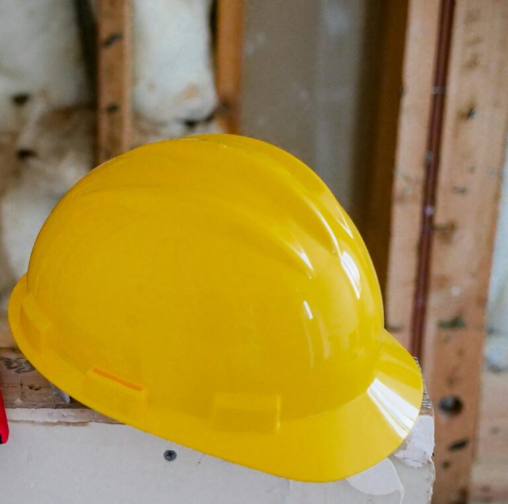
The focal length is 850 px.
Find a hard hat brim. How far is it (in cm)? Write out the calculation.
Position in the image: (263, 450)
Endpoints: (22, 351), (405, 434)
Apparent size = sqrt((405 - 22)^2 + (434 - 351)^2) = 392 px
Real size ≈ 25.5 cm
Distance from the camera = focal length * real size / apparent size = 850 * 25.5 / 392 = 55.3 cm
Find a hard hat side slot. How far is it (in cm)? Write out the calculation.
Position in the image: (116, 393)
Endpoints: (86, 377), (145, 408)
Apparent size = sqrt((145 - 86)^2 + (408 - 377)^2) = 67 px
Real size ≈ 4.3 cm
Distance from the camera = focal length * real size / apparent size = 850 * 4.3 / 67 = 54.6 cm
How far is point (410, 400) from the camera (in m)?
0.593
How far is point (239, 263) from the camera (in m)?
0.525
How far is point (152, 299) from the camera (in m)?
0.534
